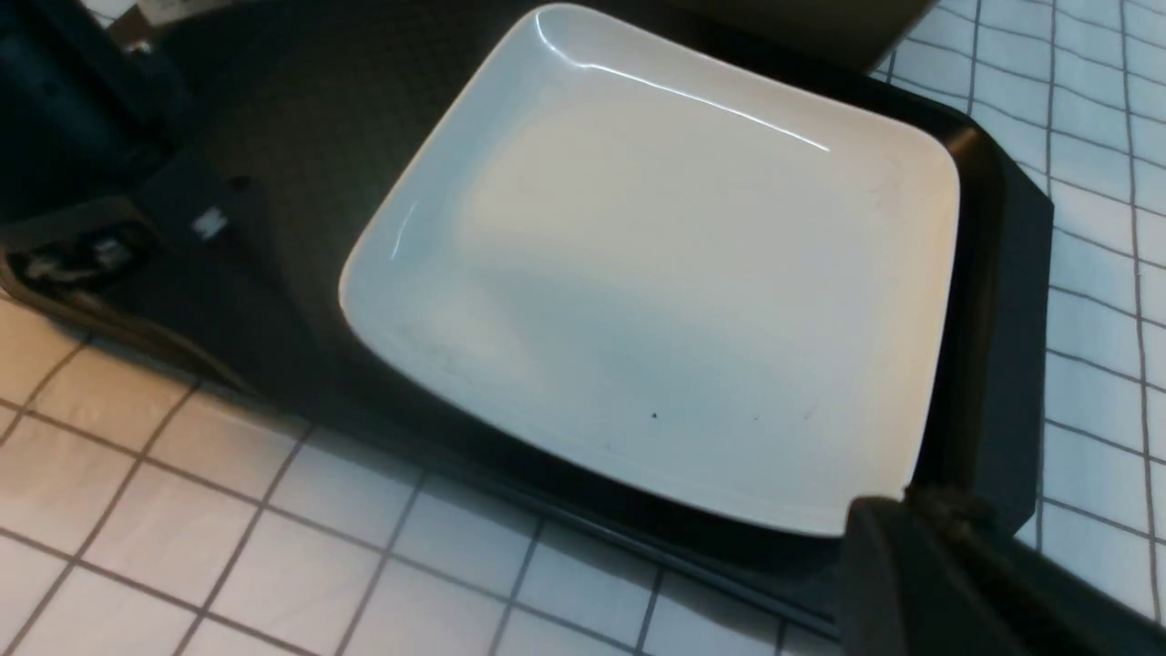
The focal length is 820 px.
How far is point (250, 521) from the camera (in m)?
0.31
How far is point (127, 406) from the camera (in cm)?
32.6
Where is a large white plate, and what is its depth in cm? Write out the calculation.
Pixel: (649, 267)
Endpoints: (404, 172), (935, 366)
Apparent size = sqrt((935 - 404)^2 + (366 - 172)^2) = 565 px
Real size: about 25.8 cm
Depth = focal length * real size / apparent size = 820 * 25.8 / 565 = 37.4 cm
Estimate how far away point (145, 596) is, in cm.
29.2
